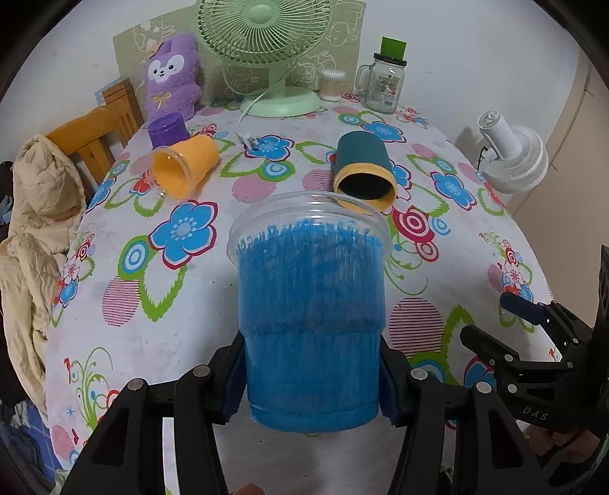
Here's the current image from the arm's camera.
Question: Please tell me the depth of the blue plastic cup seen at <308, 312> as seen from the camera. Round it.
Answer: 8 centimetres.

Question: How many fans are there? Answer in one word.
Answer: Two

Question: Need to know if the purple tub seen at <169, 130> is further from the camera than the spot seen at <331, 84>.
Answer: Nope.

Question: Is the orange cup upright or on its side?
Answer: The orange cup is lying on its side.

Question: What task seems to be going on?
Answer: The gripper seems to be picking up or moving a cup on the table.

